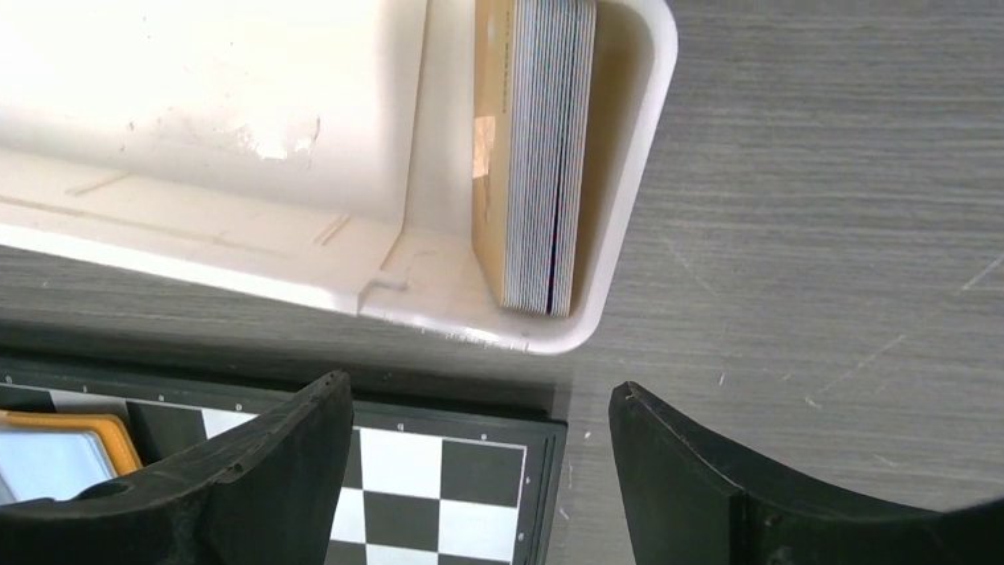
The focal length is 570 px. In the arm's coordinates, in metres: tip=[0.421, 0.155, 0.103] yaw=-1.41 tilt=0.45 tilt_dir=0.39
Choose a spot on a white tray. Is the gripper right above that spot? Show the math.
White tray: pixel (147, 199)
Spot straight below the gripper: (489, 343)
Error right in the image ≈ -0.126 m
Error up in the image ≈ 0.032 m
Image right, in the arm's axes = (cos(yaw), sin(yaw)) = (cos(-1.41), sin(-1.41)) = (0.160, -0.987)
Image up, in the arm's axes = (-sin(yaw), cos(yaw)) = (0.987, 0.160)
Move = error right · image right + error up · image up = -0.126 · (0.160, -0.987) + 0.032 · (0.987, 0.160) = (0.011, 0.129) m
Target = tip + move = (0.421, 0.155) + (0.011, 0.129) = (0.432, 0.284) m
Distance to move = √(0.011² + 0.129²) = 0.129 m
Lined up (within 0.02 m)? 0.129 ≥ 0.02, so no
